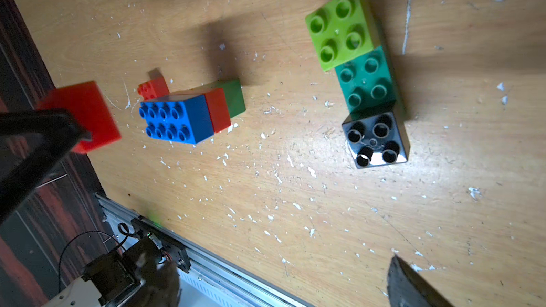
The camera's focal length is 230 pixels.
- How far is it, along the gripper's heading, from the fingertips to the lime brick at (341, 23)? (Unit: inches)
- 3.0 inches
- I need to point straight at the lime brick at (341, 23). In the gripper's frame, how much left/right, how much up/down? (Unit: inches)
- 1.3 inches to the right / 3.3 inches up
